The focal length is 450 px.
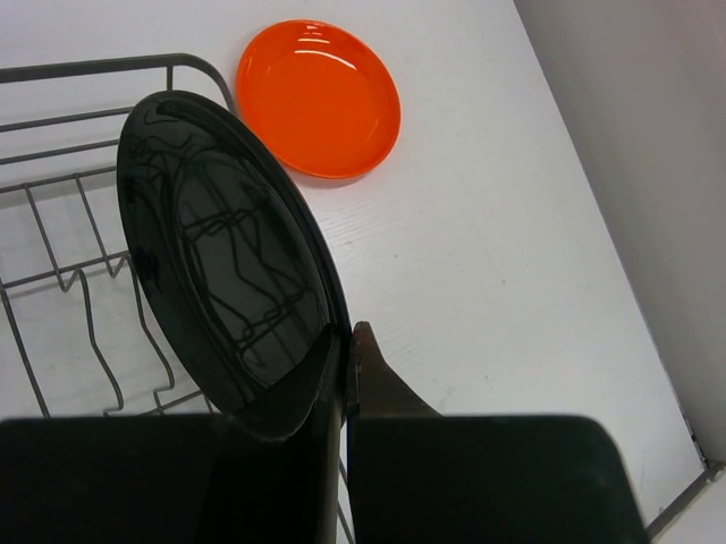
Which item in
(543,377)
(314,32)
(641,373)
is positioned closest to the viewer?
(314,32)

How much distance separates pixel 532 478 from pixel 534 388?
1.517 feet

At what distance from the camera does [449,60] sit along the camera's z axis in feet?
1.589

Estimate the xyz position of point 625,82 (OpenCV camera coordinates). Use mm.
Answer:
(301, -223, 512)

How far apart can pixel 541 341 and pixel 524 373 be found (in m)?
0.041

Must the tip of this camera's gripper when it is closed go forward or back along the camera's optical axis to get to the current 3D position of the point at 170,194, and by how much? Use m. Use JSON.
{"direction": "forward", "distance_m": 0.027}

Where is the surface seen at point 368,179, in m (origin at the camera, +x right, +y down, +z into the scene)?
(0.003, -0.089, 0.419)

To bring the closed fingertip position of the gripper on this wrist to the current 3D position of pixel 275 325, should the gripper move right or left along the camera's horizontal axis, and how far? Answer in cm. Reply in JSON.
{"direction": "left", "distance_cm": 3.0}

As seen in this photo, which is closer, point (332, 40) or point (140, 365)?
point (140, 365)

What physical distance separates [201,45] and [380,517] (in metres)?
0.429

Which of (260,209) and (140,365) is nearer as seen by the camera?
(260,209)

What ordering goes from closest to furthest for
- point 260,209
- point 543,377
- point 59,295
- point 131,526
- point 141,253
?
1. point 131,526
2. point 260,209
3. point 141,253
4. point 59,295
5. point 543,377

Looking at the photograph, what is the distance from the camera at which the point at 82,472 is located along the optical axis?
0.102 ft

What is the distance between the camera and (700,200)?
0.487 meters

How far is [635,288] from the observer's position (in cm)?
56.7

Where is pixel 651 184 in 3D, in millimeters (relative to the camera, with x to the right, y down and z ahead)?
(339, -108, 526)

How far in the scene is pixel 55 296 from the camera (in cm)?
30.4

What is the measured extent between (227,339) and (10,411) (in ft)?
0.659

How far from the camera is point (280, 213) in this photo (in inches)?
5.75

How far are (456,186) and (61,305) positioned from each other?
0.356 metres

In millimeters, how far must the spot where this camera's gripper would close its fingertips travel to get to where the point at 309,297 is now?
20

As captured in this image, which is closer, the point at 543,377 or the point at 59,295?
the point at 59,295

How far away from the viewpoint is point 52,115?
1.059 feet

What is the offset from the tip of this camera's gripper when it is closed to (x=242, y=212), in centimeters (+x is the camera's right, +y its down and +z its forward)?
(-3.9, -4.2, 1.0)

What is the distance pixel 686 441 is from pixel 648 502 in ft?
0.323

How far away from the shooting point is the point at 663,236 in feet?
1.753

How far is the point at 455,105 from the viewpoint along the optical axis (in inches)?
18.74
